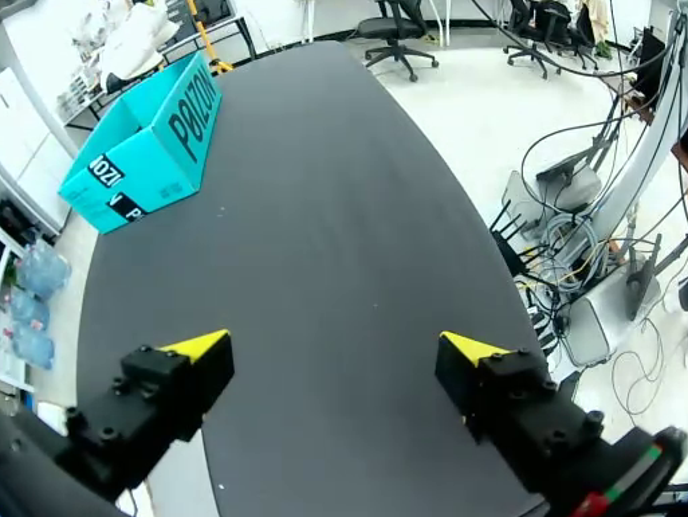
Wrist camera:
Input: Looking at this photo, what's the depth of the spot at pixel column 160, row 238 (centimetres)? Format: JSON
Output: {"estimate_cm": 41.0}
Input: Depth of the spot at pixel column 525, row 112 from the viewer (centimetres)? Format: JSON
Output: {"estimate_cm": 154.2}
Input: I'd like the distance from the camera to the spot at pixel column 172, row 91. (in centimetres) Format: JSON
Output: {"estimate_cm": 37.2}
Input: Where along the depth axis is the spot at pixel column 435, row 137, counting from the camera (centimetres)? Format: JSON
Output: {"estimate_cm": 150.9}
